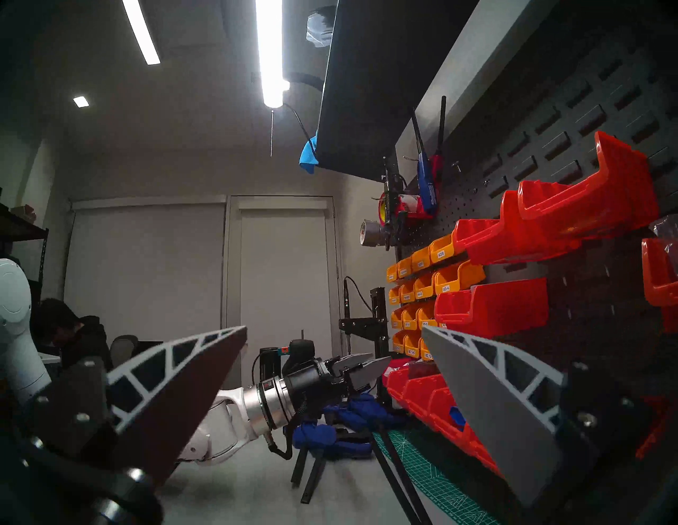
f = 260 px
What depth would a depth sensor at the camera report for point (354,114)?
Roughly 0.77 metres.
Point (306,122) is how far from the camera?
2.41 metres from the camera.
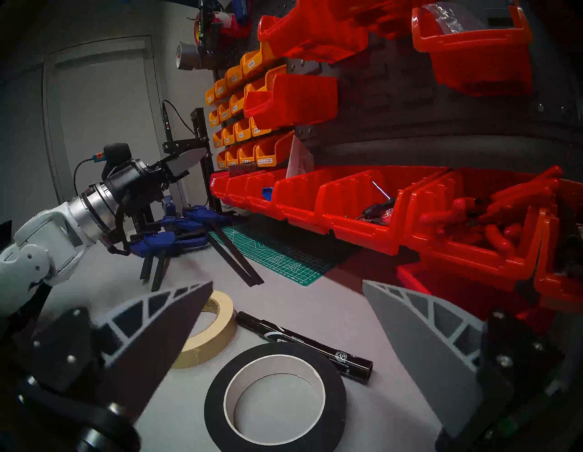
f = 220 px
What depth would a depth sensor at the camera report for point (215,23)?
Roughly 0.44 metres.
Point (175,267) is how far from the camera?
0.45 metres from the camera.
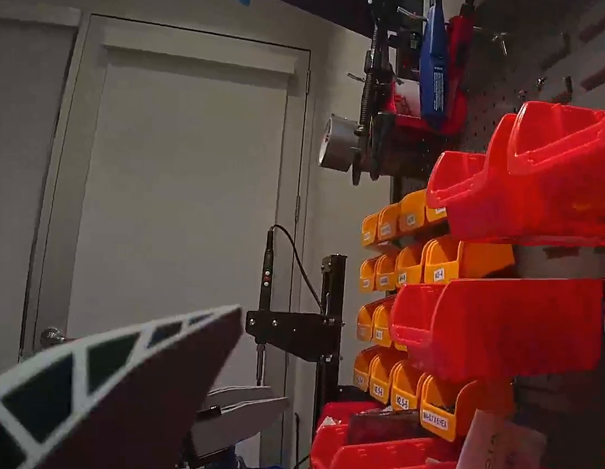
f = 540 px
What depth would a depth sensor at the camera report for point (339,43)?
Roughly 2.34 metres.
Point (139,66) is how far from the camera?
2.55 metres from the camera.
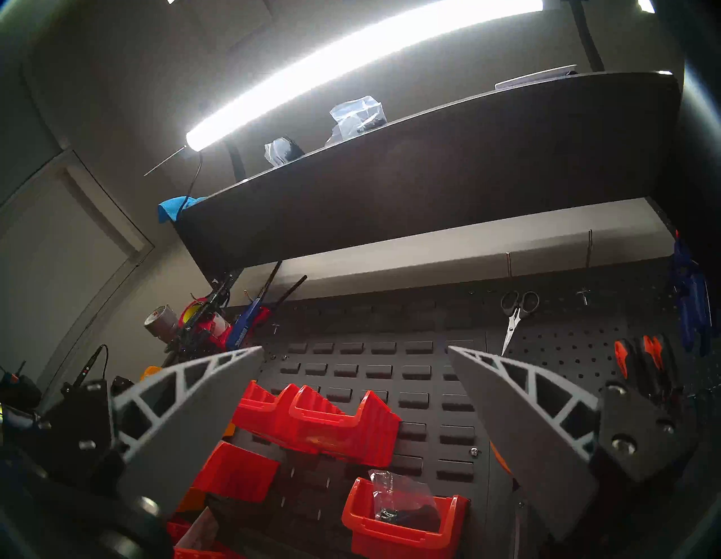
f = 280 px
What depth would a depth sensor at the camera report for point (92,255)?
Roughly 1.77 metres.
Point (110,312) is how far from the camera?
1.87 metres from the camera.
